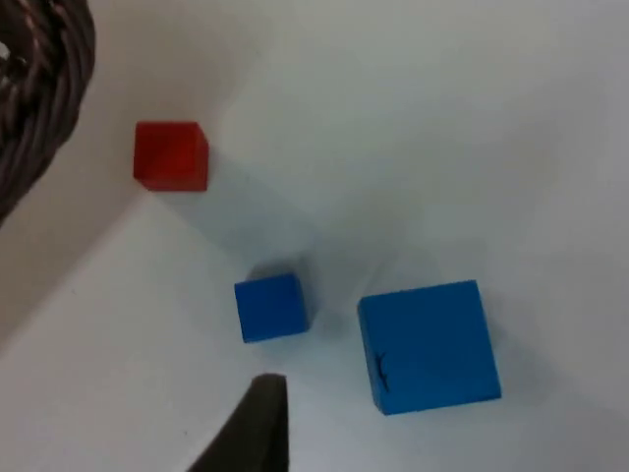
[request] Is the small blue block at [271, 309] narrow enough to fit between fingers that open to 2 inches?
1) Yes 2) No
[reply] 1
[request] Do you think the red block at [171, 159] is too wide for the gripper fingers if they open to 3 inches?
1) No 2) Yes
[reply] 1
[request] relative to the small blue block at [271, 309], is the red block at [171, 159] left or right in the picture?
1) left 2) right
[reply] 1
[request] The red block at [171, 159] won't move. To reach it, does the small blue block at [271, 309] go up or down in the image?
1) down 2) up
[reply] 2
